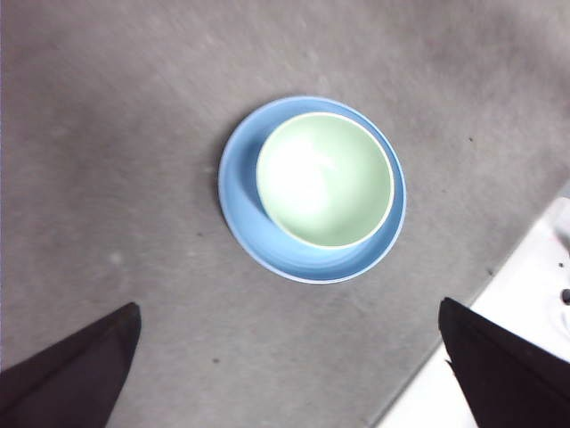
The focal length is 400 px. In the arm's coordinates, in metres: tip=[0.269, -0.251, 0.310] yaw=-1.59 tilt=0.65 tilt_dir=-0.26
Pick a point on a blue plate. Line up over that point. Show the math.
Blue plate: at (296, 260)
Spot straight below the gripper: (240, 322)
Error right in the picture ≈ 0.054 m
Error up in the picture ≈ 0.062 m
Picture right, in the arm's axes = (cos(yaw), sin(yaw)) = (cos(-1.59), sin(-1.59)) = (-0.019, -1.000)
Picture up, in the arm's axes = (-sin(yaw), cos(yaw)) = (1.000, -0.019)
Move = error right · picture right + error up · picture up = 0.054 · (-0.019, -1.000) + 0.062 · (1.000, -0.019) = (0.061, -0.055) m
Goal = tip + move = (0.269, -0.251) + (0.061, -0.055) = (0.330, -0.306) m
Length of the move = √(0.061² + (-0.055)²) = 0.082 m
Already lined up (within 0.02 m)? 0.082 ≥ 0.02, so no
